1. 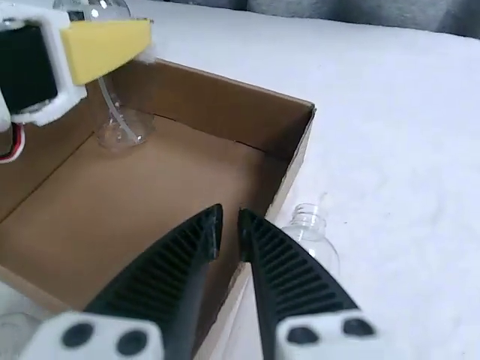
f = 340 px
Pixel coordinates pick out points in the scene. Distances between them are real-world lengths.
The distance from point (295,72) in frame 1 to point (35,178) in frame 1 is 0.255 m.
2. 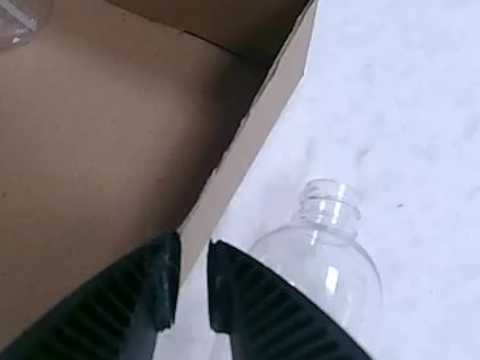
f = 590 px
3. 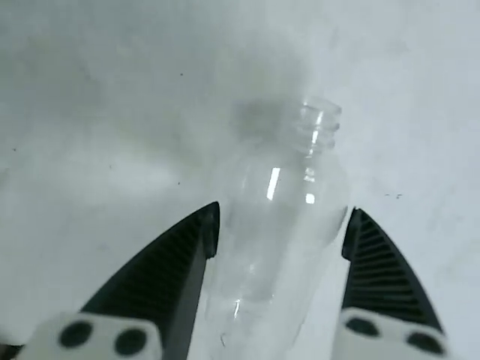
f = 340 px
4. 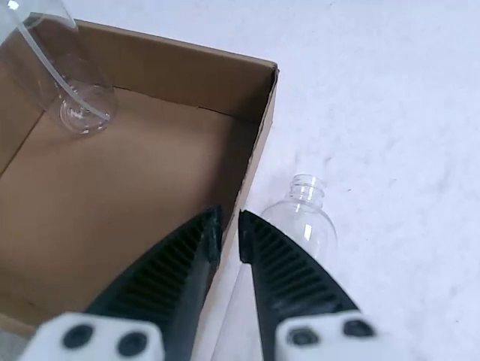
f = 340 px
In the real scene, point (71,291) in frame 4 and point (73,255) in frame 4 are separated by 0.020 m, point to point.
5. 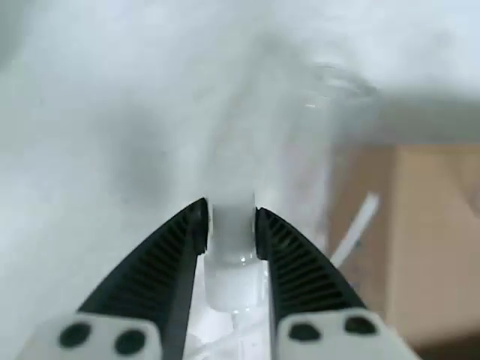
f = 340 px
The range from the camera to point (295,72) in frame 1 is 0.354 m.
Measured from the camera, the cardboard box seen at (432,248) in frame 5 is 0.210 m away.
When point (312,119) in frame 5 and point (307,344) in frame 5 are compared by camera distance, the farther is point (312,119) in frame 5.
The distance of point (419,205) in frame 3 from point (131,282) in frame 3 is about 0.123 m.
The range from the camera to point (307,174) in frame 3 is 0.142 m.
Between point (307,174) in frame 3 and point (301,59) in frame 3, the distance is 0.046 m.
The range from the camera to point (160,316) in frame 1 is 0.082 m.
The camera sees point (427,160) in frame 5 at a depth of 0.208 m.
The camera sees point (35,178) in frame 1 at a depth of 0.230 m.
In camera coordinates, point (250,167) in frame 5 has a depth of 0.178 m.
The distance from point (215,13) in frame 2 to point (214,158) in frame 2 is 0.060 m.
